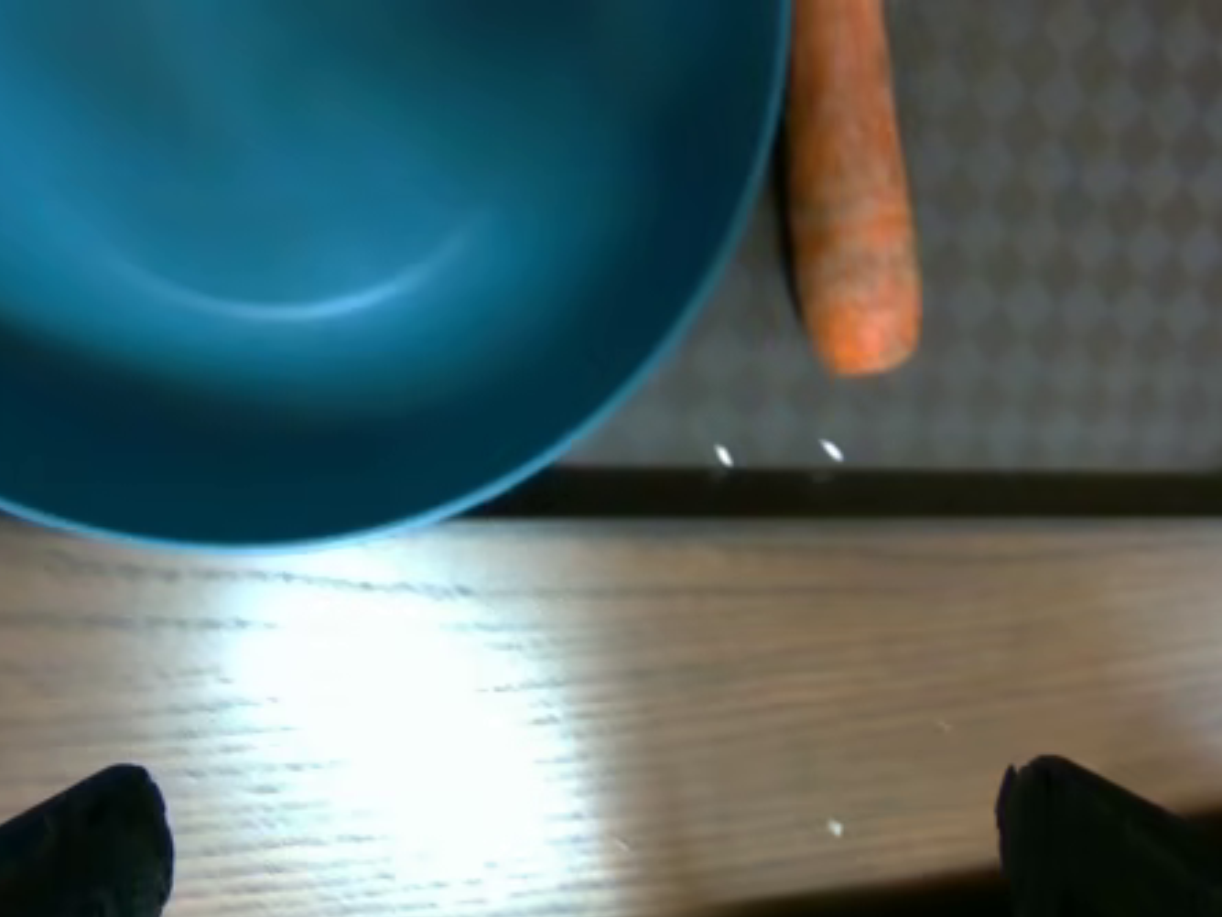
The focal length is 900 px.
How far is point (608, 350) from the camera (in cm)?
18.6
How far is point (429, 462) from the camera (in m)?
0.190
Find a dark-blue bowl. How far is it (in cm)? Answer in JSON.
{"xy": [221, 270], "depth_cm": 20.2}
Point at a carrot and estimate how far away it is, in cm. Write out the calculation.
Position in the image: (855, 251)
Endpoints: (790, 193), (905, 178)
Span in pixels = √((905 − 790)² + (193 − 178)²) = 116 px
Real span ≈ 2.5 cm
Depth = focal length × real span / span in pixels = 900 × 2.5 / 116 = 19.4 cm
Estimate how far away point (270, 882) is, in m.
0.246
